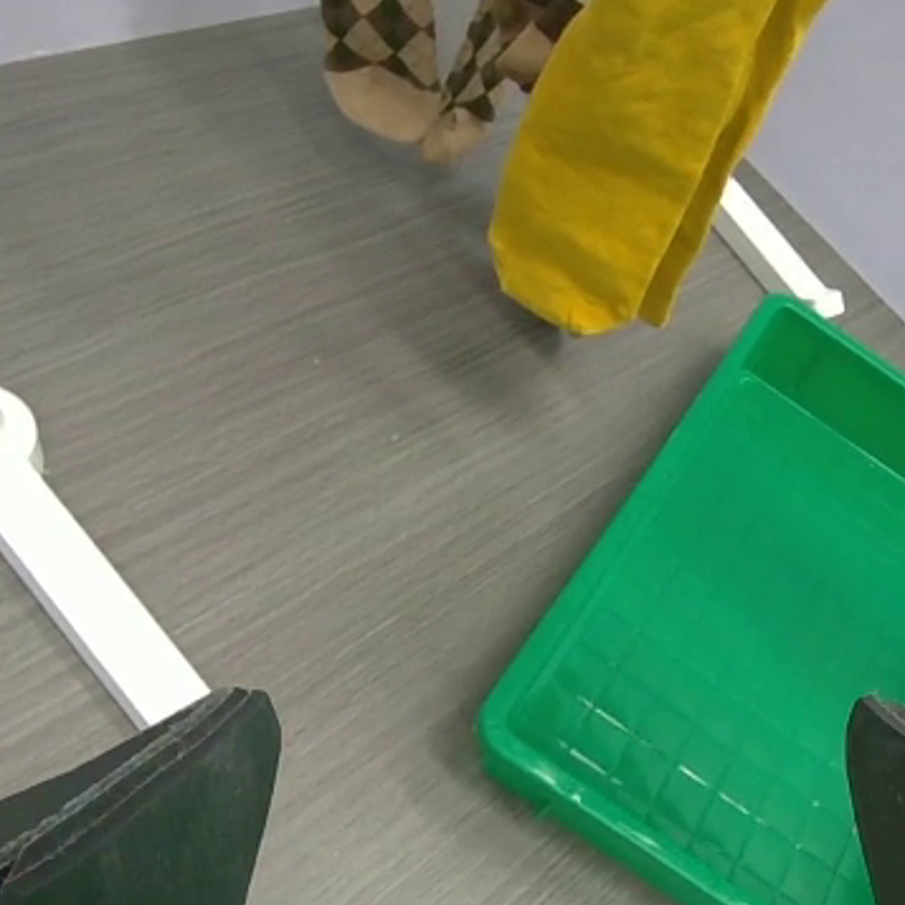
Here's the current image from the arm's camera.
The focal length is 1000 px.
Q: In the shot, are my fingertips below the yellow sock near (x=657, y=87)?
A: Yes
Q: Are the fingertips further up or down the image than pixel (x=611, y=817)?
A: Up
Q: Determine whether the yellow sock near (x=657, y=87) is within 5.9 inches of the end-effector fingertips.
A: No
